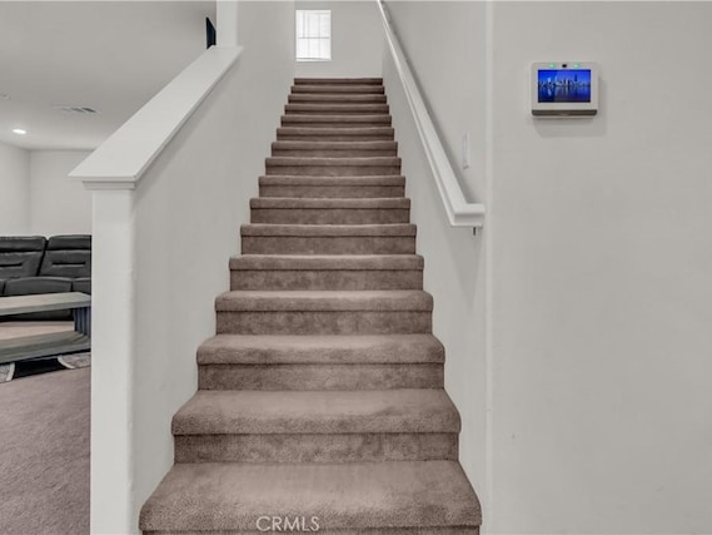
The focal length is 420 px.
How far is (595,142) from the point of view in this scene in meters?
1.21

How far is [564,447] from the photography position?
1.22 meters

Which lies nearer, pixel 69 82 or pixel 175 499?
pixel 175 499

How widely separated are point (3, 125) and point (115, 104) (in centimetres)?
231

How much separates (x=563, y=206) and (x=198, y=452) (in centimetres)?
142

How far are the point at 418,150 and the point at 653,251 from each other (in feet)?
4.30

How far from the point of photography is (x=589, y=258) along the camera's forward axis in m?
1.22

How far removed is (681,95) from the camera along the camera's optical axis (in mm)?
1206

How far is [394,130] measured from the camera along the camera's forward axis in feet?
11.2

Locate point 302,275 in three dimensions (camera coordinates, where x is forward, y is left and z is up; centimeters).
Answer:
(214, 27, -4)

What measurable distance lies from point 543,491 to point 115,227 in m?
1.42

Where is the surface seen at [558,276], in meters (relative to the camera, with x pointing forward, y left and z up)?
(1.22, -0.58, -0.03)

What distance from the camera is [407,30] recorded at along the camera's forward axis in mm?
2592

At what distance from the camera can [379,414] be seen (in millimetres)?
1467

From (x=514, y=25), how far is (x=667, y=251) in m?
0.77

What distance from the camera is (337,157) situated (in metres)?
3.17

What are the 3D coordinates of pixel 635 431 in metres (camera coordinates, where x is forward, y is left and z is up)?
(1.22, -0.80, -0.47)

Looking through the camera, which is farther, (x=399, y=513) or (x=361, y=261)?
(x=361, y=261)

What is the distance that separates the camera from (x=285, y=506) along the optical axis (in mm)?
1242

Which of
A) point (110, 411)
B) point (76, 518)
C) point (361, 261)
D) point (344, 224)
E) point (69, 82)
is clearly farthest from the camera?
point (69, 82)

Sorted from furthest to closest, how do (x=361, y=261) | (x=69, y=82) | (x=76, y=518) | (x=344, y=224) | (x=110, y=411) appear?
(x=69, y=82) → (x=344, y=224) → (x=361, y=261) → (x=76, y=518) → (x=110, y=411)

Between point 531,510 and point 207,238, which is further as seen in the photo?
point 207,238

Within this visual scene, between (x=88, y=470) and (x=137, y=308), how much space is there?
1133 mm
